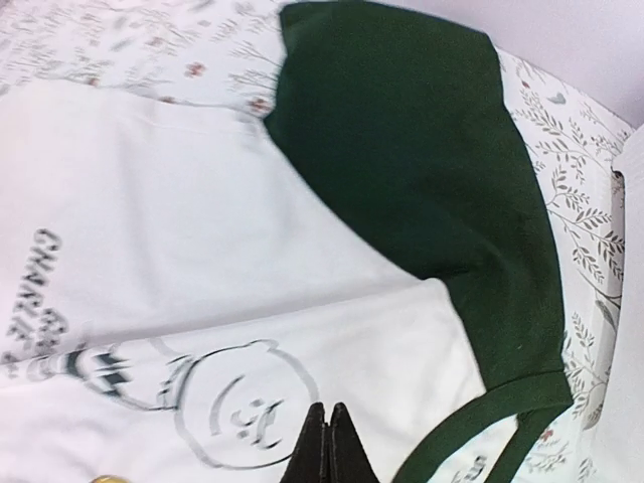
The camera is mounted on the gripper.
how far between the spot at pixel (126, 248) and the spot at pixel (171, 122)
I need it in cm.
Approximately 10.6 centimetres.
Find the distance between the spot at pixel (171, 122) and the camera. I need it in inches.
9.7 inches or so.
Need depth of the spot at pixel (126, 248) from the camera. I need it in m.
Approximately 0.223 metres.
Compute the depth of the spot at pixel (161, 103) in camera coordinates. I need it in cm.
Close to 25.1 centimetres.
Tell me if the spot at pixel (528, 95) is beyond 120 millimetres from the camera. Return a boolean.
True
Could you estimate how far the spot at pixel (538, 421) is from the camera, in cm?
It's about 19.9 centimetres away.
